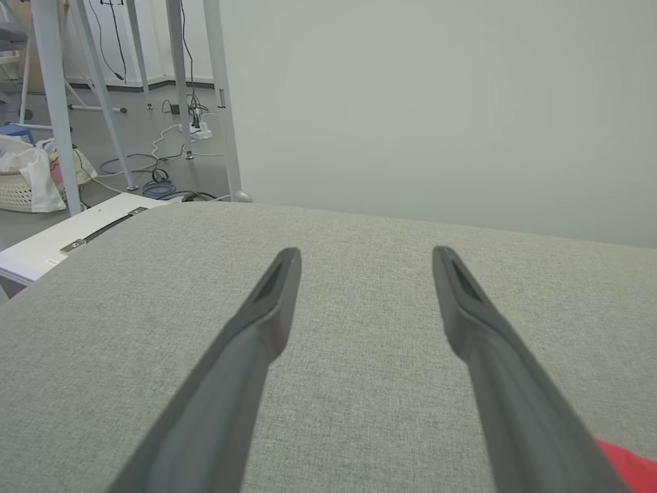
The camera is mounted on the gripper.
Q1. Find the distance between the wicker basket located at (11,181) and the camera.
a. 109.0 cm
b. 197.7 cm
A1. a

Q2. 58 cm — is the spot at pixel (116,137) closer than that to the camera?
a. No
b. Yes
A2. a

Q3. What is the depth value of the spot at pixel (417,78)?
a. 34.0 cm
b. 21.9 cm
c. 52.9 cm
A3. c

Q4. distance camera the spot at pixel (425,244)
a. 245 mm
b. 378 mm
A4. b

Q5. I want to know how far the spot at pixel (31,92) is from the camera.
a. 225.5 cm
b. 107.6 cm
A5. a

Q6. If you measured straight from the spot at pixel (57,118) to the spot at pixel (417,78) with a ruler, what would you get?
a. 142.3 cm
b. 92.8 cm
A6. b

